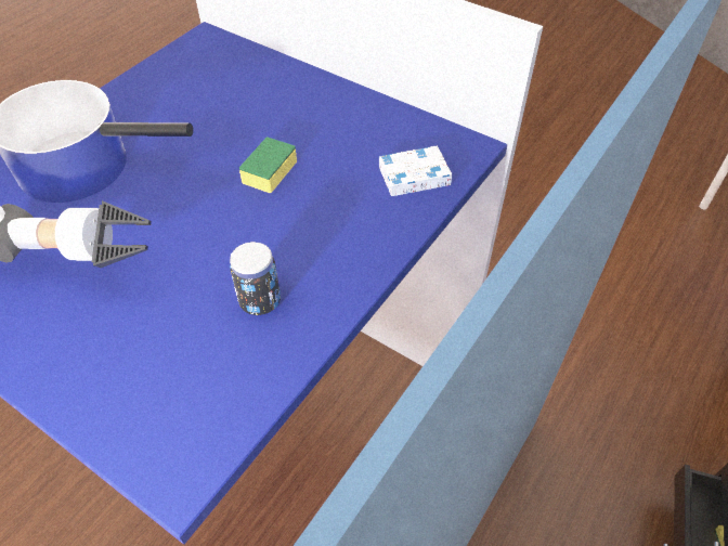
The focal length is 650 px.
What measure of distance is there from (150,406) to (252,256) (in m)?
0.25

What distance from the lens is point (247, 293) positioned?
94.6cm

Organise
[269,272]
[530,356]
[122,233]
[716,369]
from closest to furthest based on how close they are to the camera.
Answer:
[530,356] → [269,272] → [122,233] → [716,369]

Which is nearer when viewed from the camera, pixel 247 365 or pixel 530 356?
pixel 530 356

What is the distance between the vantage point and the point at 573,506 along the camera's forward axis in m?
1.73

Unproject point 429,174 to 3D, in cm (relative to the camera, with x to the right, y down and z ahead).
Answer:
(11.5, -17.2, 115.1)

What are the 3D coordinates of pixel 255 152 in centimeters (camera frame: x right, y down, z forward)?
(-19.5, -21.7, 117.4)

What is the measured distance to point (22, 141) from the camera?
1203 mm

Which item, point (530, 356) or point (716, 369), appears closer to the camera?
point (530, 356)

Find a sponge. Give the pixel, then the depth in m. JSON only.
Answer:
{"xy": [268, 165], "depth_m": 1.152}

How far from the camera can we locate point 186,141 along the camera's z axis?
4.109 ft

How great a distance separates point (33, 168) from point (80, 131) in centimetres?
20.7

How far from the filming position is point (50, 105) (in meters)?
1.21

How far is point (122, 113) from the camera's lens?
130.8 centimetres

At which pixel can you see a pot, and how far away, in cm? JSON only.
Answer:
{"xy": [60, 126], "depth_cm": 124.6}

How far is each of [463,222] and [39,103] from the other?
34.67 inches

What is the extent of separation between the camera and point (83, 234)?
92.6cm

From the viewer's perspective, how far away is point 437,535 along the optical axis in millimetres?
868

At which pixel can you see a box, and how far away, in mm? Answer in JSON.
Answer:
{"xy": [415, 170], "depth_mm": 1158}

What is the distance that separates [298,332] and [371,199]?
11.80 inches

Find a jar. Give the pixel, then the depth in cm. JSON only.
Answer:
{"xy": [255, 278], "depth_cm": 92.7}
